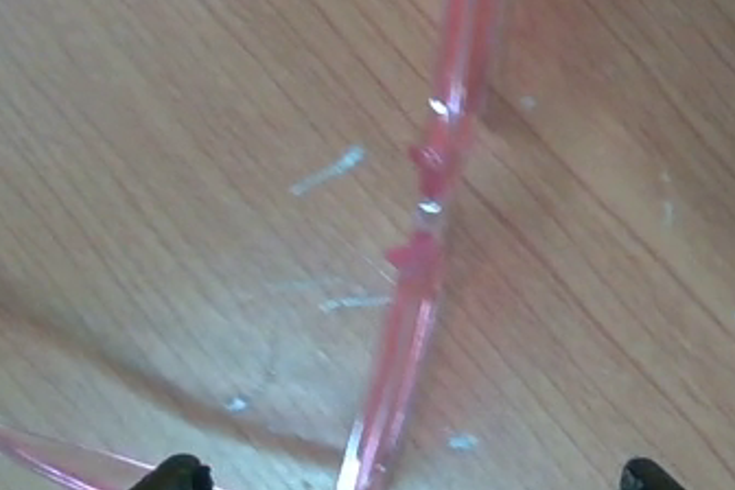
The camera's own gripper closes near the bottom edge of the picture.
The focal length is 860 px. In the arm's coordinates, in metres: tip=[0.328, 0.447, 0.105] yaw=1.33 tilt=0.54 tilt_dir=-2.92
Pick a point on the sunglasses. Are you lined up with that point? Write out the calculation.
Sunglasses: at (442, 145)
Spot straight below the gripper: (522, 345)
Gap right in the image ≈ -0.017 m
Gap up in the image ≈ 0.043 m
Image right, in the arm's axes = (cos(yaw), sin(yaw)) = (cos(1.33), sin(1.33)) = (0.238, 0.971)
Image up, in the arm's axes = (-sin(yaw), cos(yaw)) = (-0.971, 0.238)
Move = gap right × image right + gap up × image up = -0.017 × (0.238, 0.971) + 0.043 × (-0.971, 0.238) = (-0.046, -0.006) m
Target = tip + move = (0.328, 0.447) + (-0.046, -0.006) = (0.282, 0.441) m
Distance to move = √((-0.046)² + (-0.006)²) = 0.046 m
Lined up (within 0.02 m)? 0.046 ≥ 0.02, so no
